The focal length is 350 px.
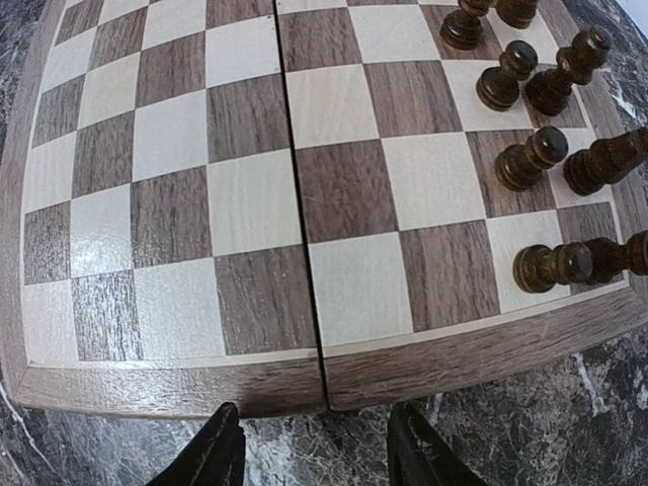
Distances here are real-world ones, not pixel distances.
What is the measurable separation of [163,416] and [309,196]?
0.087 metres

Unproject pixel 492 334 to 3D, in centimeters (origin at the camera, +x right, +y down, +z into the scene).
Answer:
(5.5, 2.8, 9.6)

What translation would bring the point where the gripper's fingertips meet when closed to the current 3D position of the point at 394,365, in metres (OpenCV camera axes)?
(0.023, -0.016, 0.003)

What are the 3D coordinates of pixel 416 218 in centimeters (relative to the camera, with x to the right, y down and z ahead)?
(3.1, -0.8, 10.2)

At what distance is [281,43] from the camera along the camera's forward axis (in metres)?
0.115

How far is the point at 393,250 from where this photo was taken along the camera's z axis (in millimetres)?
101

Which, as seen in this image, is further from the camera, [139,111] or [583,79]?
[139,111]

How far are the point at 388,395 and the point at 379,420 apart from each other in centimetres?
3.2

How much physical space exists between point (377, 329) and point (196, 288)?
0.056m

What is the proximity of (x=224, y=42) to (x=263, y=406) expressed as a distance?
131mm

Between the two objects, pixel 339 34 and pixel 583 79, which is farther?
pixel 339 34

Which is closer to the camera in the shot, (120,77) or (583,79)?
(583,79)

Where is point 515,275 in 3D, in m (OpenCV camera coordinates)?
(0.064, 0.010, 0.097)

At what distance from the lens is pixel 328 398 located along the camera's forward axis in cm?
9.7

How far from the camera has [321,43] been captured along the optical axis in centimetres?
11.4

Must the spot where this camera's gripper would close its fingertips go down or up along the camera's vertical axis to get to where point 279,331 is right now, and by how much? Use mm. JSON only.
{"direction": "up", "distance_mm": 26}

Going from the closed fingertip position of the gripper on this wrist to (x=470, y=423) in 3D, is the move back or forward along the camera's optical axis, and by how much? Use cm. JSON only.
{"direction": "forward", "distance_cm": 2.3}

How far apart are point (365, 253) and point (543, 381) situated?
0.099 metres

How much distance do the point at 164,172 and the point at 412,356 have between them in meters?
0.100

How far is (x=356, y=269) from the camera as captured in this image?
0.101m

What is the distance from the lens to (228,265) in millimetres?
104

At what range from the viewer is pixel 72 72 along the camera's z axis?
12.1cm

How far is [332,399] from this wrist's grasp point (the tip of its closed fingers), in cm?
0.8

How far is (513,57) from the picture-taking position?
8.6 cm

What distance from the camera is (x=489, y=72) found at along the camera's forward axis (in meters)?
0.100
